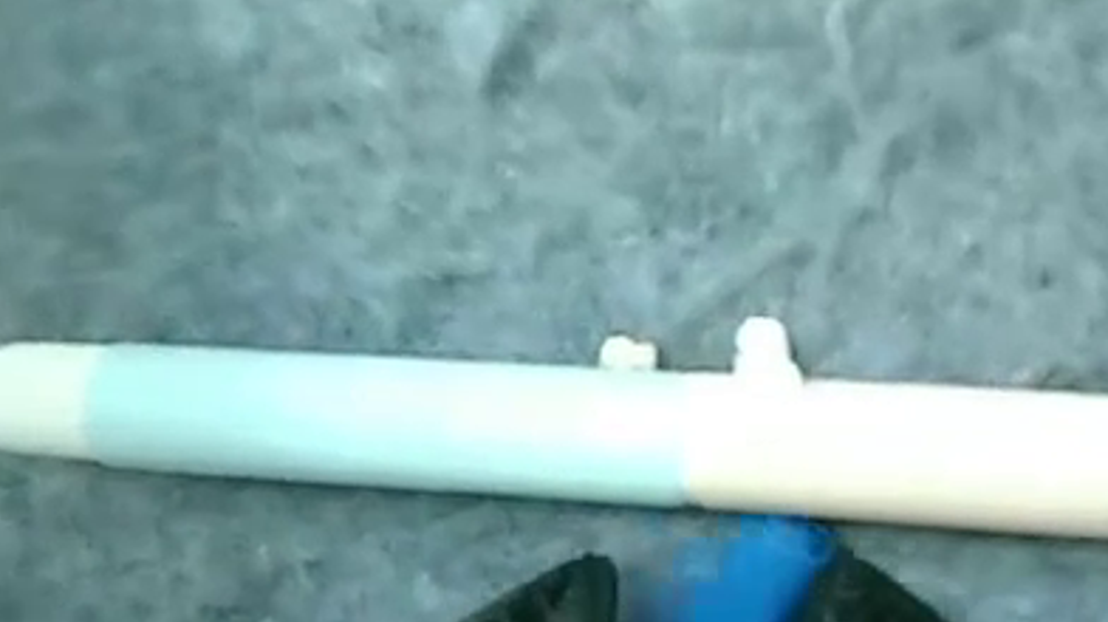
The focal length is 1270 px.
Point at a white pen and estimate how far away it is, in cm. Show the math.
Pixel: (750, 439)
Endpoints: (767, 510), (780, 329)
Size in pixels = √((780 - 767)² + (510 - 329)²) = 181 px
True size ≈ 1.6 cm
Depth = focal length × true size / size in pixels = 1270 × 1.6 / 181 = 11.2 cm
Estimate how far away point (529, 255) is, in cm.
12.1
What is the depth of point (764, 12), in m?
0.110
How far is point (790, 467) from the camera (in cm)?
11.2
